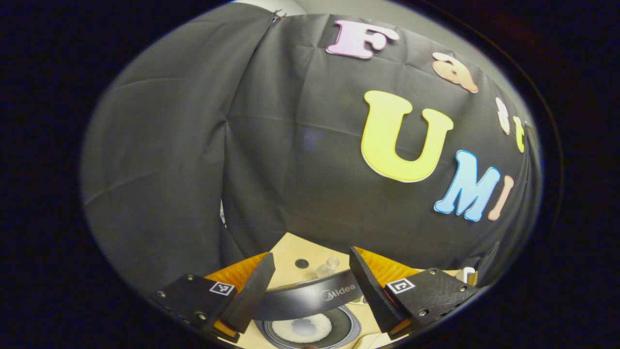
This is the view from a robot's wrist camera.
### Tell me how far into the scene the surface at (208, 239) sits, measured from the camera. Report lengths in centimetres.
62.7 cm

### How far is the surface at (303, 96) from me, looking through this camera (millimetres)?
534 mm

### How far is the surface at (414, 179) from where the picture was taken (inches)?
19.3 in

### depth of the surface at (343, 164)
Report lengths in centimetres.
56.7 cm

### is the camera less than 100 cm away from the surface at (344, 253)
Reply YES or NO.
YES

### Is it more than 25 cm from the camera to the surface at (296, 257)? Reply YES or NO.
YES

